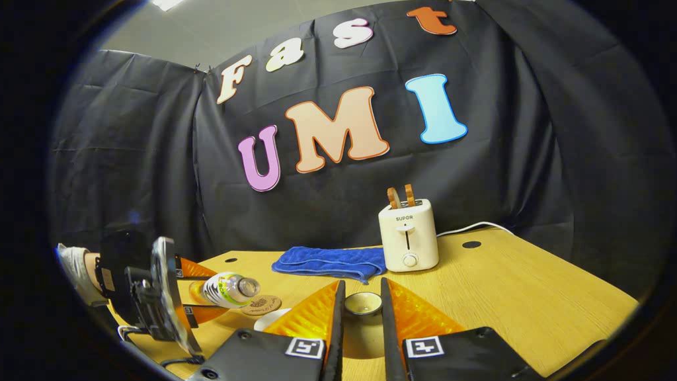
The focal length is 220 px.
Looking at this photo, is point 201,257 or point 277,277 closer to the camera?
point 277,277

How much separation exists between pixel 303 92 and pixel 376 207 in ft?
2.208

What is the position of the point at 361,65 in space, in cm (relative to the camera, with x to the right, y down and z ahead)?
(8.5, -64.9, 81.6)

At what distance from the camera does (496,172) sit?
54.7 centimetres

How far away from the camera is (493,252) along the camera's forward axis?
402 mm

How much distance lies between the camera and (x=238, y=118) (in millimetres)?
1039

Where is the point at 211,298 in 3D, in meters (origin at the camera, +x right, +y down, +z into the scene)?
(-0.173, 0.157, 0.207)

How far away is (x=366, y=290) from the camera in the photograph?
400 mm

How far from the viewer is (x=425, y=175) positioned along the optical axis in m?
0.693

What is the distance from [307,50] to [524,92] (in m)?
1.079

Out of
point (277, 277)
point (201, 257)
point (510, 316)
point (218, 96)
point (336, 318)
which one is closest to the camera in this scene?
point (336, 318)

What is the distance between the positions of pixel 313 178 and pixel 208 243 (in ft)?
2.619

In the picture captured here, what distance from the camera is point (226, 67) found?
3.963ft

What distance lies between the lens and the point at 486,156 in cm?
56.0

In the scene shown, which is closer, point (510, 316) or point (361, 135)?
point (510, 316)

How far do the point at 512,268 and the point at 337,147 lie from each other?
730 millimetres

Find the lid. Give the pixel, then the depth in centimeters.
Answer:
(363, 303), 12.0 centimeters

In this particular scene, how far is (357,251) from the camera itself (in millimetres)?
588
